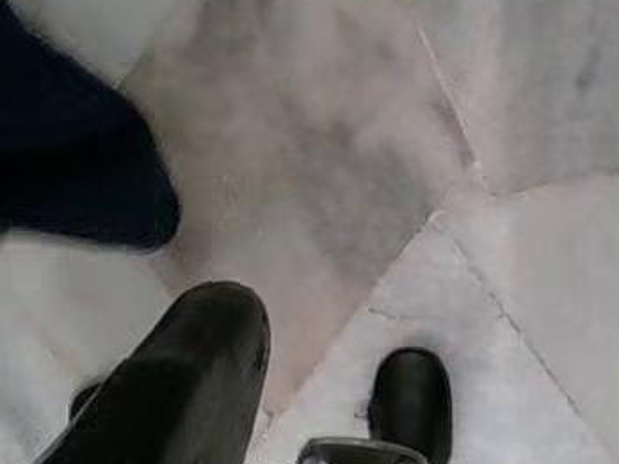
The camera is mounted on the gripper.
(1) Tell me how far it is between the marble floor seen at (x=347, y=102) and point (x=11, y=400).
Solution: Approximately 40.7 centimetres
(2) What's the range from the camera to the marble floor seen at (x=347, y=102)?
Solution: Approximately 62.1 centimetres
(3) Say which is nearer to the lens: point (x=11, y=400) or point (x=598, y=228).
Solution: Point (x=598, y=228)
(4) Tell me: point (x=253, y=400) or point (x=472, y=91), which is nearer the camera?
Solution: Point (x=253, y=400)
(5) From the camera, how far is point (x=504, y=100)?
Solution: Approximately 59.1 centimetres
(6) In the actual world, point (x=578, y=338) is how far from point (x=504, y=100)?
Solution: Approximately 20.9 centimetres
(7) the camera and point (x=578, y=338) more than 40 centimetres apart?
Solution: Yes
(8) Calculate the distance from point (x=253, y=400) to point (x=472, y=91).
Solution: Approximately 53.7 centimetres
